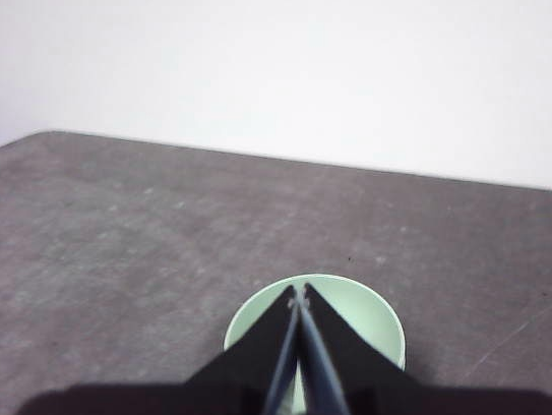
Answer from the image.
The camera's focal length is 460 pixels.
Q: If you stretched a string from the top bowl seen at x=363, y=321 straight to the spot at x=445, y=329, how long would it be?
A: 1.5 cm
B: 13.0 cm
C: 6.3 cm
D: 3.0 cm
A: B
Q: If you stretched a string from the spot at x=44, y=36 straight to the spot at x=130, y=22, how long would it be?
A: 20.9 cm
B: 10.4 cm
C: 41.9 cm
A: A
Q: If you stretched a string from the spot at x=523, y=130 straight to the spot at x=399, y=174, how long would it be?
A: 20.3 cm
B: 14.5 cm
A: A
